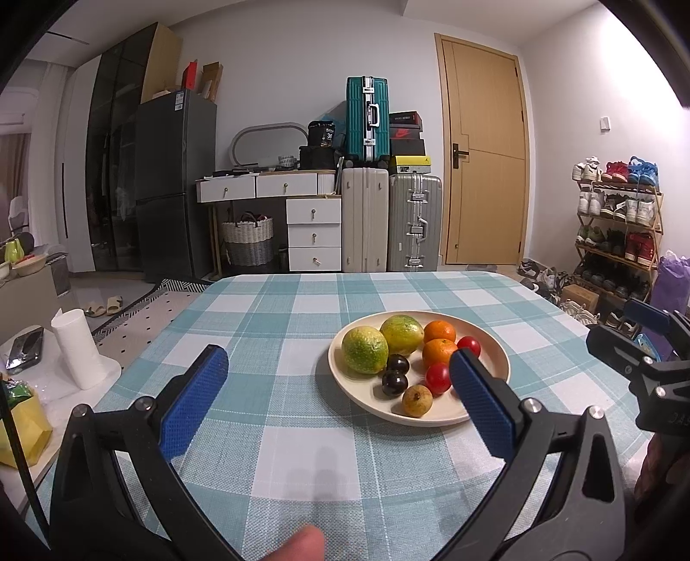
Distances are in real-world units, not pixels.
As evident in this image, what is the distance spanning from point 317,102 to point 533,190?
207.9cm

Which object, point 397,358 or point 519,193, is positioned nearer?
point 397,358

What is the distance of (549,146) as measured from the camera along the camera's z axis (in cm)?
159.4

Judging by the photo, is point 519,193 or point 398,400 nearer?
point 398,400

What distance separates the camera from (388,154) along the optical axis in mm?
1551

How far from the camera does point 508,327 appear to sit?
0.341 m

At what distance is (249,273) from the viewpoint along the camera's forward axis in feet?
5.558

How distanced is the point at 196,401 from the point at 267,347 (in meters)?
0.250

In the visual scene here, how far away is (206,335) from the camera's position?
333 mm

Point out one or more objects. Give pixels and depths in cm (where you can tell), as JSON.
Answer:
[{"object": "paper roll", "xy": [80, 350]}, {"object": "shoe rack", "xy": [623, 225]}, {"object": "fridge", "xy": [173, 186], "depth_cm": 148.6}, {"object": "yellow bag", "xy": [24, 427]}, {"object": "door", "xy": [487, 151], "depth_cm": 187.0}, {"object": "checked cloth", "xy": [268, 311], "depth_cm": 41.2}]

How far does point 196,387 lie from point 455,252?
2.338m

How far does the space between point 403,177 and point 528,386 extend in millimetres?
1493

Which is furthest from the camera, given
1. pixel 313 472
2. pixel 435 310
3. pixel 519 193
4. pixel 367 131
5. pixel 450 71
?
pixel 519 193

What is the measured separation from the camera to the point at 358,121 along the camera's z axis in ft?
4.818

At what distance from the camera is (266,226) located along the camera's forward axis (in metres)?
1.663

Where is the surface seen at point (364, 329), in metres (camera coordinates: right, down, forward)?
(0.026, 0.059, 0.262)

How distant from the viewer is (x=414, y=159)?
1603mm

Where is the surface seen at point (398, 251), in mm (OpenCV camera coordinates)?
(382, -117, 1652)
